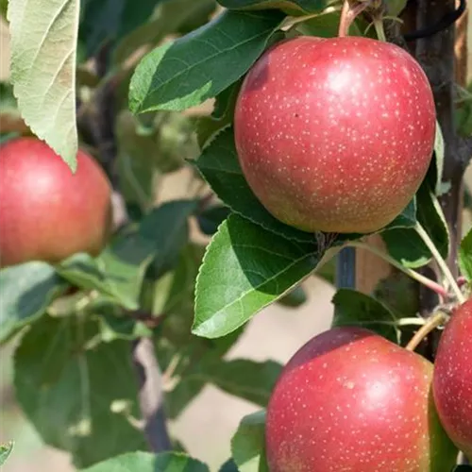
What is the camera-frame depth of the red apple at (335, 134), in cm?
80.3
